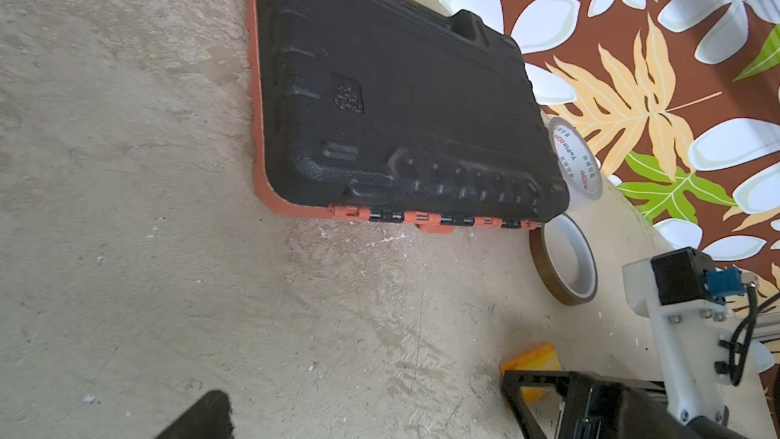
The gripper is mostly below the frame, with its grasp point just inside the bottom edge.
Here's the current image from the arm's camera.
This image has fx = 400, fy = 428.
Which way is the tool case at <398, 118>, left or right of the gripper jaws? Left
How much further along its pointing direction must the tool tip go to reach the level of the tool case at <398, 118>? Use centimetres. Around 18.2cm
